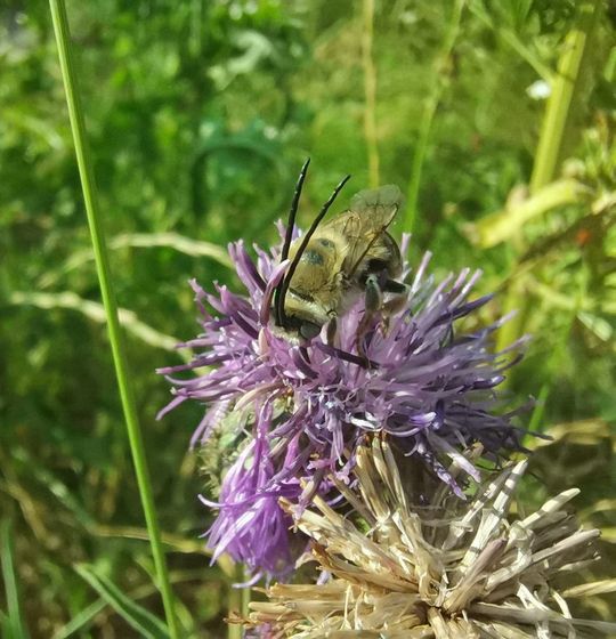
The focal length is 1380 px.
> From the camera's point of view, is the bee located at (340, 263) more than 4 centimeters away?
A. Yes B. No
A. Yes
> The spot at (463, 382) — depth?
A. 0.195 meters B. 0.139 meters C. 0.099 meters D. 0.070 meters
C. 0.099 meters
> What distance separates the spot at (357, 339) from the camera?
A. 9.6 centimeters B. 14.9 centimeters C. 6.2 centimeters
A. 9.6 centimeters
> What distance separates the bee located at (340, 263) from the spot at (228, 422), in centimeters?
1.6 centimeters
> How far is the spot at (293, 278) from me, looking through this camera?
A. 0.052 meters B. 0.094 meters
B. 0.094 meters
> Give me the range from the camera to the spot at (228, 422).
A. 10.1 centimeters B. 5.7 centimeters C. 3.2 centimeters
A. 10.1 centimeters
